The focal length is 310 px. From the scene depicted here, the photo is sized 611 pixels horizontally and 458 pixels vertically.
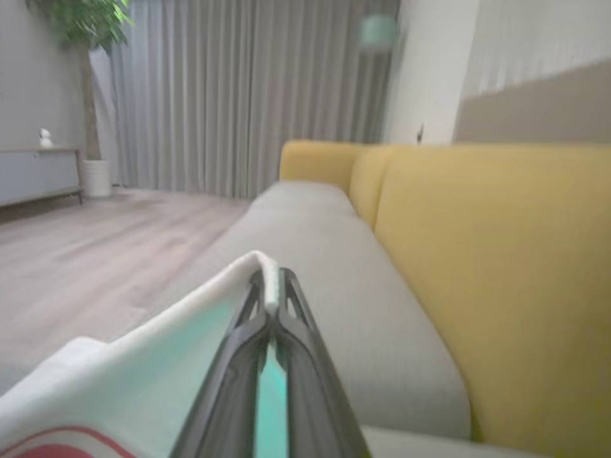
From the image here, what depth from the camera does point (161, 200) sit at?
3.059m

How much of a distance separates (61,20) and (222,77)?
1.454 metres

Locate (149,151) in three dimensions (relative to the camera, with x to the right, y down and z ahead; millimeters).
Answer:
(-1803, -902, 3543)

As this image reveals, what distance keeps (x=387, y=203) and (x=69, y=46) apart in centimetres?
326.1

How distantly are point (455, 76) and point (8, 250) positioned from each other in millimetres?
2471

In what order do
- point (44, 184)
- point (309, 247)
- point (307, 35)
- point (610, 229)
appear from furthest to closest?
1. point (307, 35)
2. point (44, 184)
3. point (309, 247)
4. point (610, 229)

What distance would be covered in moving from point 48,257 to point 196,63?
2645 millimetres

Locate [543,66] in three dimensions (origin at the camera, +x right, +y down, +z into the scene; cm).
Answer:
(97.0, -66.5, 141.1)

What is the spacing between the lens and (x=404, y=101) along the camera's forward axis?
260.9 centimetres

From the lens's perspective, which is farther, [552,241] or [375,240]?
[375,240]

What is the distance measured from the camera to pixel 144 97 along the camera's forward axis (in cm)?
341.2

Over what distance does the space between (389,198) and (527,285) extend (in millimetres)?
875

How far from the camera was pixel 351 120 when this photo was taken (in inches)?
135.08

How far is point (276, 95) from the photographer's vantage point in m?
3.384

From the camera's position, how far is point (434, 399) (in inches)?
17.92

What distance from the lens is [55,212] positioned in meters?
2.265

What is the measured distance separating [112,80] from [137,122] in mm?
507

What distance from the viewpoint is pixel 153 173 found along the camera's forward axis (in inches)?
141.71

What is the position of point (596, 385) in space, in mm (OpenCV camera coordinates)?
(343, 184, 379)

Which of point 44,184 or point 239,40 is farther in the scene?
point 239,40

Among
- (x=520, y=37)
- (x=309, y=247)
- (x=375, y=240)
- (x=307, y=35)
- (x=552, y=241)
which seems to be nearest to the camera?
(x=552, y=241)

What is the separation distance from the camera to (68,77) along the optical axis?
273.2cm

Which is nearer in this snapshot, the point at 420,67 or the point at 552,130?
the point at 552,130
